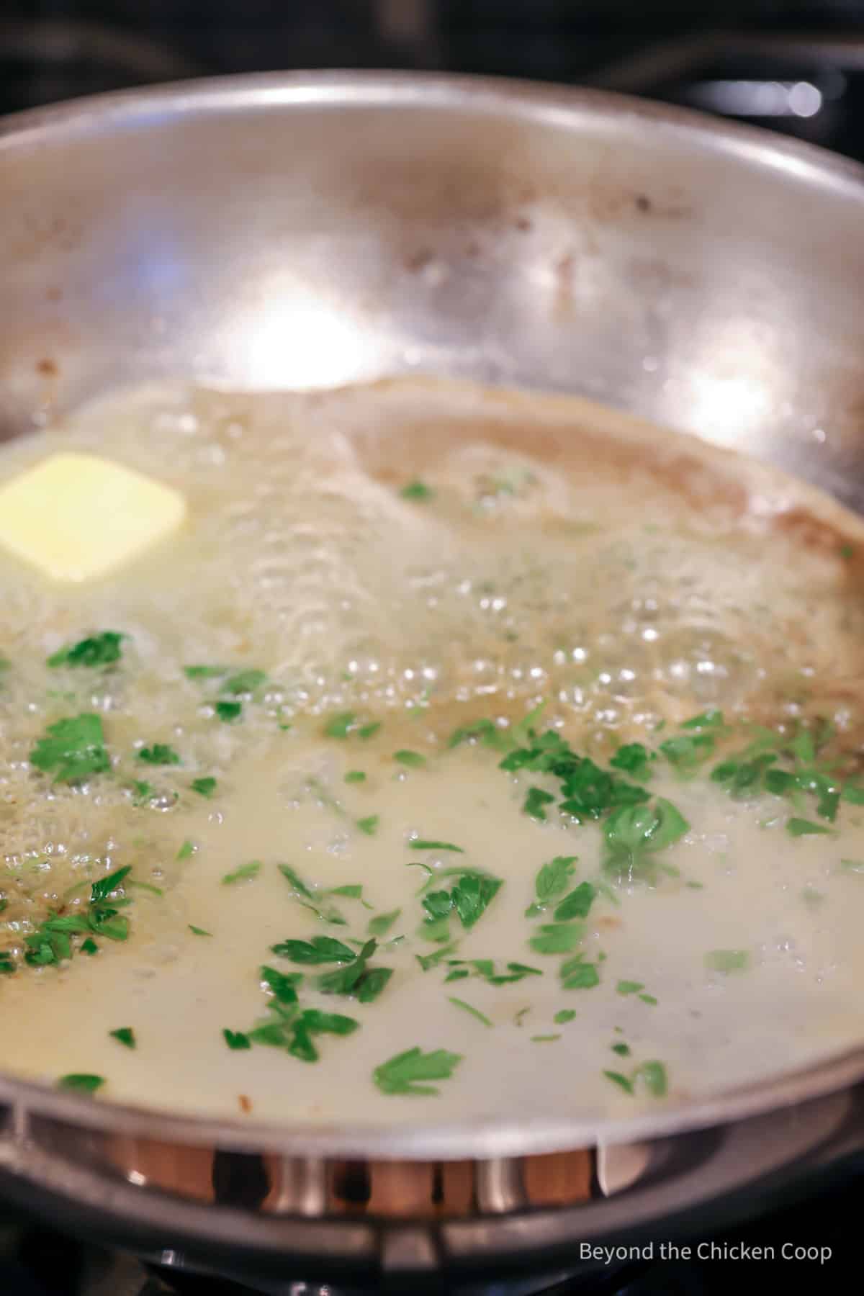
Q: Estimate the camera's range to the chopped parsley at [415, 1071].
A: 43.3 cm
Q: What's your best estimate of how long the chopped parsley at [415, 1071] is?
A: 1.9 cm
